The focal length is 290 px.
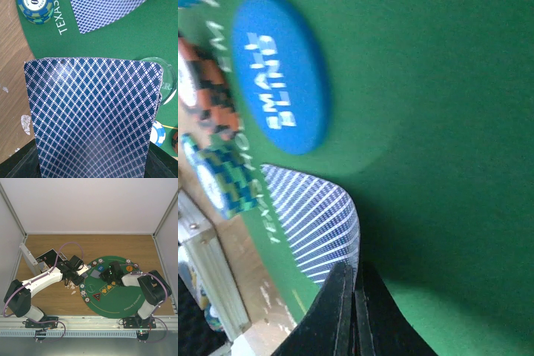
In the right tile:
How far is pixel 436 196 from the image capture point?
2.71 inches

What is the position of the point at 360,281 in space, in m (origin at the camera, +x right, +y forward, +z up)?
(0.001, 0.082, -0.029)

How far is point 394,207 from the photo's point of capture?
8.1 centimetres

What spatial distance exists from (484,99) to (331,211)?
0.220 feet

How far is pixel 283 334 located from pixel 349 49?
283 millimetres

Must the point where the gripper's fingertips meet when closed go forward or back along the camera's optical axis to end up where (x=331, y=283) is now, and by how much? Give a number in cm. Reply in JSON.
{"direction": "back", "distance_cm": 1.9}

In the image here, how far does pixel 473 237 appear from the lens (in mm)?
66

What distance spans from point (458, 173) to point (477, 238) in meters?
0.016

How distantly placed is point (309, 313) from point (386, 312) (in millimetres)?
17

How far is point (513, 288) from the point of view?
0.064 metres

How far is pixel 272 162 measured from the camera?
0.415 ft

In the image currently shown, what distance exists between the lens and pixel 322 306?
65mm

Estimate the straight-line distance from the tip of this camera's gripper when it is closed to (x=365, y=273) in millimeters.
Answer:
14

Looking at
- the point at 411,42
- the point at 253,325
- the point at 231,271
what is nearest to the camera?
the point at 411,42

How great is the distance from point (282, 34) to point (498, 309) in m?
0.089

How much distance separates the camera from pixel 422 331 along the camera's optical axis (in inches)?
3.83

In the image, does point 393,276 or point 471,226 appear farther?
point 393,276

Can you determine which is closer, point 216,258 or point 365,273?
point 365,273

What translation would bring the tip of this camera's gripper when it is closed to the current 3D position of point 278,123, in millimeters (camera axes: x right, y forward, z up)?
(-26, 3, 52)

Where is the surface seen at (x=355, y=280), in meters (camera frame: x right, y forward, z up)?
(0.000, 0.082, -0.029)

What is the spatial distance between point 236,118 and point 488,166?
11.2 centimetres

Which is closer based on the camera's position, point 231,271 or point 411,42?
point 411,42

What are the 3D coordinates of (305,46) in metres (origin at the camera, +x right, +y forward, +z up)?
(-0.013, 0.074, 0.034)

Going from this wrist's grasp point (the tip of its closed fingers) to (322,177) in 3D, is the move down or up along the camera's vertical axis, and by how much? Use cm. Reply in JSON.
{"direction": "up", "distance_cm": 3.3}

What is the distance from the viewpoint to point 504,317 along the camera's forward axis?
69 mm

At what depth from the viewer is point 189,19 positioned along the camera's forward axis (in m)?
0.125

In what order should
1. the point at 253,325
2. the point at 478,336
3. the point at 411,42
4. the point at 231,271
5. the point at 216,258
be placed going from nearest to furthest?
1. the point at 411,42
2. the point at 478,336
3. the point at 216,258
4. the point at 231,271
5. the point at 253,325
